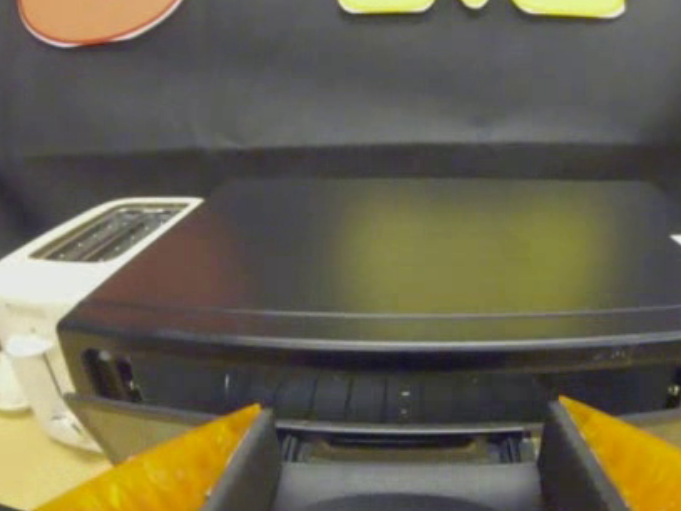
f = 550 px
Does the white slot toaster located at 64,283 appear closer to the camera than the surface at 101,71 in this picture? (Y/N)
Y
